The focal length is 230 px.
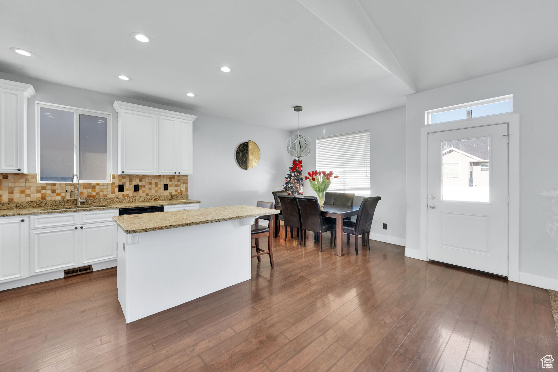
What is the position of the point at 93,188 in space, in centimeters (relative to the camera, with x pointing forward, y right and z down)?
(350, -287, 5)

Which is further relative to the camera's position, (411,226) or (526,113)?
(411,226)

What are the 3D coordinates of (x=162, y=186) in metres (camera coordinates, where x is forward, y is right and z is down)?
(4.15, -2.15, 0.01)

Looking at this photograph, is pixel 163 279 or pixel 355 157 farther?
pixel 355 157

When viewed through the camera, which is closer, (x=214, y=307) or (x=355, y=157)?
(x=214, y=307)

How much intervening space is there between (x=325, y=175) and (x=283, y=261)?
1785 millimetres

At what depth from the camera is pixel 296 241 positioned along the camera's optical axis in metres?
4.70

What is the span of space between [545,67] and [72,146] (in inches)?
249

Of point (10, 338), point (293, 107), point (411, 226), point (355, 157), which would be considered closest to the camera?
point (10, 338)

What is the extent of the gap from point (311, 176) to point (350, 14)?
2.67 meters

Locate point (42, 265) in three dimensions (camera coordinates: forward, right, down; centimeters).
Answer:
(277, -290, 97)

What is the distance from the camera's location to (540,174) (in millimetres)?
2668

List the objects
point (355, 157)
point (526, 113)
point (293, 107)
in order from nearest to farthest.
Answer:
point (526, 113), point (293, 107), point (355, 157)

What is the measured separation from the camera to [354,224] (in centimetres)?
421

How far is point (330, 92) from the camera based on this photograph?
11.8 feet

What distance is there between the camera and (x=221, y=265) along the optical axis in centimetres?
257

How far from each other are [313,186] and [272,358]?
3197 mm

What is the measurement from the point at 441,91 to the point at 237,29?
10.2 feet

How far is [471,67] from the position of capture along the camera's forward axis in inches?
112

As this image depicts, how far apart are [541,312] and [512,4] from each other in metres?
2.81

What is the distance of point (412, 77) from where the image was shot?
126 inches

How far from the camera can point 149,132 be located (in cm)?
369

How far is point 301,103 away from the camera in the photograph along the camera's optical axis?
4.11m
